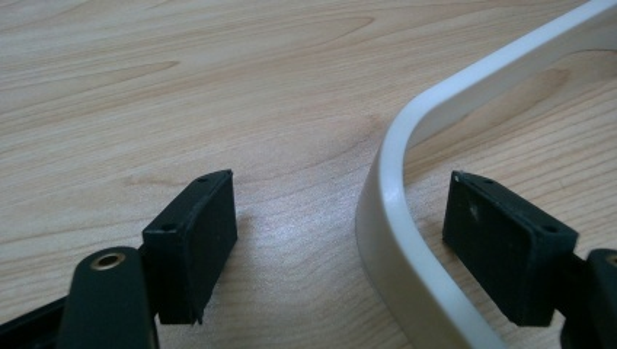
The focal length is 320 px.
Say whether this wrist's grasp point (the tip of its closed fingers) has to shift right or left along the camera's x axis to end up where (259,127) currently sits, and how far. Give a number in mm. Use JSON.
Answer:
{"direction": "left", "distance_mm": 29}

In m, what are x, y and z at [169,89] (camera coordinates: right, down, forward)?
(-0.061, -0.037, 0.136)

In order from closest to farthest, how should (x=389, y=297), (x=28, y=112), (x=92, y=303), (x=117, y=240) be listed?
(x=92, y=303) → (x=389, y=297) → (x=117, y=240) → (x=28, y=112)

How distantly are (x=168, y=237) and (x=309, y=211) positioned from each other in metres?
0.054

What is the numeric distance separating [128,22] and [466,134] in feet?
0.554

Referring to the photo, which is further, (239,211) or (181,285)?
(239,211)

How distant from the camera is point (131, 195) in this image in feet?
0.365

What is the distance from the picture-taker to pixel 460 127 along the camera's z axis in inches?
4.99

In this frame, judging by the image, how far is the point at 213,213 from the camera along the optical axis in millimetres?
77

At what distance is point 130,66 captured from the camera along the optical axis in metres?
0.143

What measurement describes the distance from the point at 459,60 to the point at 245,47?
100 millimetres

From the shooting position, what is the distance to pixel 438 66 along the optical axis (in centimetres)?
14.4

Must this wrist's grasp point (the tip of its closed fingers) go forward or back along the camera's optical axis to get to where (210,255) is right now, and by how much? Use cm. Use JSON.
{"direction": "back", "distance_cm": 3.9}

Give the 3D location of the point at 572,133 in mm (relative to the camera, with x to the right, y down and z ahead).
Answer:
(105, -17, 125)

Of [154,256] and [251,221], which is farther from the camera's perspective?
[251,221]

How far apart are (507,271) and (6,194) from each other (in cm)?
15.7

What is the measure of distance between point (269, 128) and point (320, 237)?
49 millimetres

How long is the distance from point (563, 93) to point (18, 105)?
0.762 ft

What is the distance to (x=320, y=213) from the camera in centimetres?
10.8

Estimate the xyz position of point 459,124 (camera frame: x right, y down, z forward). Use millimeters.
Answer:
(61, -21, 127)

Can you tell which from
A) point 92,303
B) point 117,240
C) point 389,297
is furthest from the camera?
point 117,240

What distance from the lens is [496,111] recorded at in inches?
5.16

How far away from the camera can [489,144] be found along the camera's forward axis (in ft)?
0.402

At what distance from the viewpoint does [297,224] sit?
106 mm

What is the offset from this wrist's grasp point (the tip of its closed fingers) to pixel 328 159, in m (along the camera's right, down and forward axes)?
(-0.003, -0.013, 0.006)

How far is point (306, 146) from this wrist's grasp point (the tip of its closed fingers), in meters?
0.023
